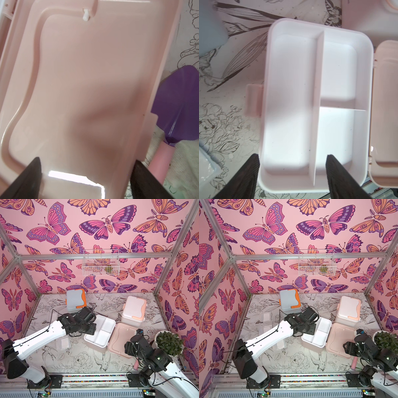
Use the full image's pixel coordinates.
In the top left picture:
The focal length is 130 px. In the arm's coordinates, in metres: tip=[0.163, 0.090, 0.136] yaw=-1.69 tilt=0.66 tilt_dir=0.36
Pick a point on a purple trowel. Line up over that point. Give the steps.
Purple trowel: at (184, 103)
Spot straight below the gripper: (91, 156)
Offset right in the picture ≈ 0.105 m
Offset up in the picture ≈ 0.048 m
Picture right, in the arm's axes = (cos(yaw), sin(yaw)) = (cos(-1.69), sin(-1.69)) = (-0.119, -0.993)
Picture up, in the arm's axes = (-sin(yaw), cos(yaw)) = (0.993, -0.119)
Move = offset right × picture right + offset up × picture up = 0.105 × (-0.119, -0.993) + 0.048 × (0.993, -0.119) = (0.035, -0.110) m
Goal = tip + move = (0.163, 0.090) + (0.035, -0.110) = (0.198, -0.020) m
Length of the move = √(0.035² + (-0.110)²) = 0.115 m
Already lined up (within 0.02 m)? 0.115 ≥ 0.02, so no
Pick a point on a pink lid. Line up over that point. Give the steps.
Pink lid: at (83, 79)
Spot straight below the gripper: (91, 156)
Offset right in the picture ≈ -0.008 m
Offset up in the picture ≈ 0.065 m
Picture right, in the arm's axes = (cos(yaw), sin(yaw)) = (cos(-1.69), sin(-1.69)) = (-0.119, -0.993)
Picture up, in the arm's axes = (-sin(yaw), cos(yaw)) = (0.993, -0.119)
Move = offset right × picture right + offset up × picture up = -0.008 × (-0.119, -0.993) + 0.065 × (0.993, -0.119) = (0.065, 0.000) m
Goal = tip + move = (0.163, 0.090) + (0.065, 0.000) = (0.228, 0.090) m
Length of the move = √(0.065² + 0.000²) = 0.065 m
Already lined up (within 0.02 m)? 0.065 ≥ 0.02, so no
